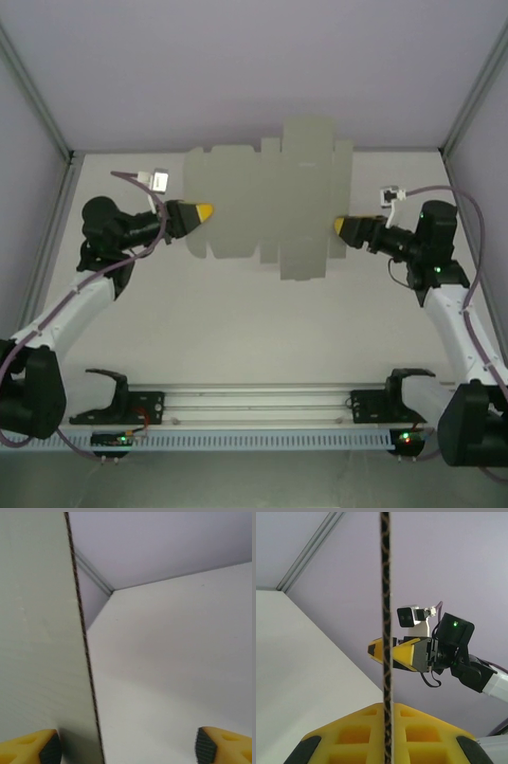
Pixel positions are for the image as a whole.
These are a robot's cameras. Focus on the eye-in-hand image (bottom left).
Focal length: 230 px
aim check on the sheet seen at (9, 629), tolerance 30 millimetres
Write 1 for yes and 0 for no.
0

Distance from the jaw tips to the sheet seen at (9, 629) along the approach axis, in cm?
4.1 centimetres or so.

